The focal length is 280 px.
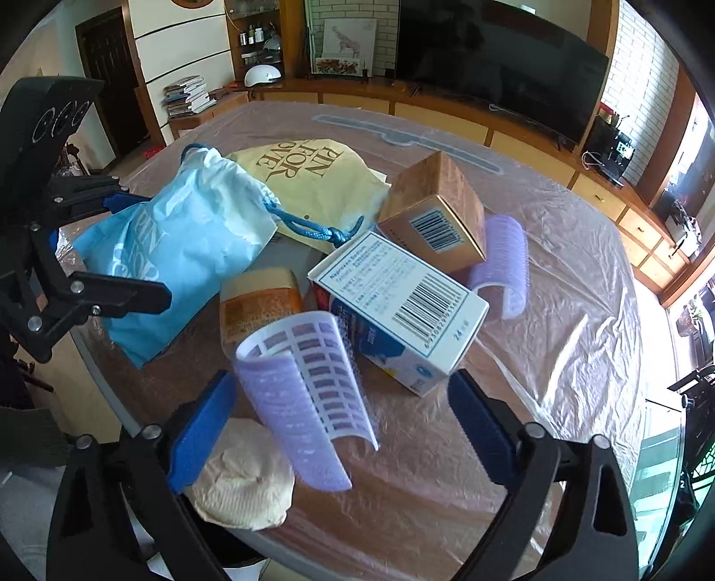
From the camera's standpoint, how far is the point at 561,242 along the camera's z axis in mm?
223

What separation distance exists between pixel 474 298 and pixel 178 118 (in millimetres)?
2051

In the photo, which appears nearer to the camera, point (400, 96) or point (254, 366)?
point (254, 366)

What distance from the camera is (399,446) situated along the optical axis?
0.136 meters

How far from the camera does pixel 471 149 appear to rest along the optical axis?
1.022 ft

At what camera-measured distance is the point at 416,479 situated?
126 mm

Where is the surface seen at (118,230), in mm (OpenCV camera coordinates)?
(-139, -44, 123)

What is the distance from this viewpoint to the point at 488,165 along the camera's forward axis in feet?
0.953

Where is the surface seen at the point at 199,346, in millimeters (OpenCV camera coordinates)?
(-97, 30, 166)

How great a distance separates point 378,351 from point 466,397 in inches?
2.30

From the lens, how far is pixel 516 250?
0.540 feet

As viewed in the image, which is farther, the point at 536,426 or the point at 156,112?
the point at 156,112

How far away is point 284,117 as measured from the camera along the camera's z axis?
0.358 meters

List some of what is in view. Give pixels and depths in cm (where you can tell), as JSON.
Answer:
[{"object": "curled purple sheet", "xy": [309, 398]}, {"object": "white box", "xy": [398, 313], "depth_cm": 12.8}, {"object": "long clear plastic strip", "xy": [402, 134]}, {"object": "cream crumpled wad", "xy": [244, 483]}]

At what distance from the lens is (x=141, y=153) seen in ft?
6.830

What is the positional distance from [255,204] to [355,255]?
0.065 metres

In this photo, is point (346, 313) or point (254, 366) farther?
point (346, 313)

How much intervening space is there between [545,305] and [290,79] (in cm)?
216.4
